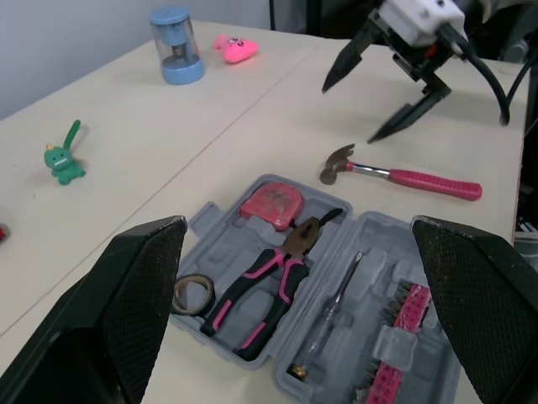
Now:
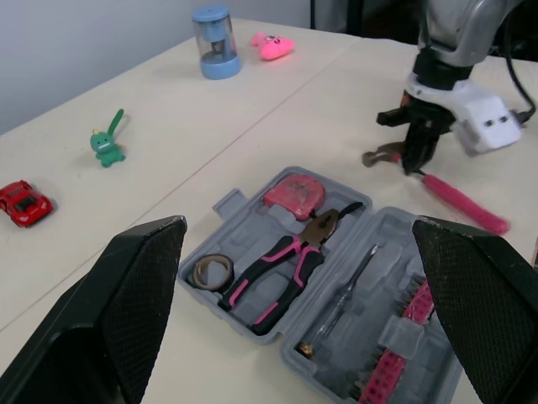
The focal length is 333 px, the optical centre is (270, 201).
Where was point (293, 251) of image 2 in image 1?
[276, 265]
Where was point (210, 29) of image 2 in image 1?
[170, 33]
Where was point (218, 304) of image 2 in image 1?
[201, 329]
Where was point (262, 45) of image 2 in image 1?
[225, 47]
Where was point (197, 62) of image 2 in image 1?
[157, 67]
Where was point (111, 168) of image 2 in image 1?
[70, 186]
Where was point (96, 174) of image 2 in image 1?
[53, 194]
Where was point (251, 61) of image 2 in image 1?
[215, 65]
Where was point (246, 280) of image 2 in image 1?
[229, 300]
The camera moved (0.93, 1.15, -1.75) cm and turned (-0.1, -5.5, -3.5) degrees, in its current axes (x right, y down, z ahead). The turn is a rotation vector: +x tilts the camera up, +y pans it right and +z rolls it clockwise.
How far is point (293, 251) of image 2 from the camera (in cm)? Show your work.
Same point in image 1: (276, 265)
Lens distortion: small
Corrected for the turn = (276, 265) rotated by (0.1, 5.5, 3.5) degrees = (304, 266)
Disparity in y = 266 - 251 = 15 px
Pixels from centre = 266 - 201 = 65 px
Depth = (focal length * move down - pixels from centre * move ahead) / disparity = (333 * 1.15 - 65 * (-1.75)) / 15 = (382.95 - (-113.75)) / 15 = 496.7 / 15 = 33.1 cm
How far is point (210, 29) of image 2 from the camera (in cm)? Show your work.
Same point in image 1: (170, 33)
Lens distortion: small
Corrected for the turn = (170, 33) rotated by (0.1, 5.5, 3.5) degrees = (214, 31)
Disparity in x = 214 - 210 = 4 px, too small to triangulate
Depth by eye ~ 60.0 cm
